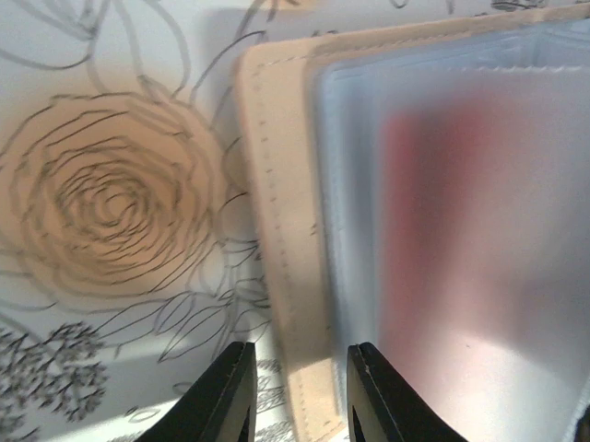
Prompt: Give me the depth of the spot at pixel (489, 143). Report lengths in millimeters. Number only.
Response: 87

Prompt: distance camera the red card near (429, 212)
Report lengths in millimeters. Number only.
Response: 95

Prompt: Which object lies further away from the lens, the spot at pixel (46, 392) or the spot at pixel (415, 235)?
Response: spot at pixel (415, 235)

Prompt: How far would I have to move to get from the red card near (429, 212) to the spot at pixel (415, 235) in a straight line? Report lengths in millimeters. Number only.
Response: 7

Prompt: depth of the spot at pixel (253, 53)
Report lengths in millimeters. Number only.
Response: 68

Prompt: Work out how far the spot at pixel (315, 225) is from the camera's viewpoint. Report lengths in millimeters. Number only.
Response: 86

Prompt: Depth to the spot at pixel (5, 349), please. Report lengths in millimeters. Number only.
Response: 71

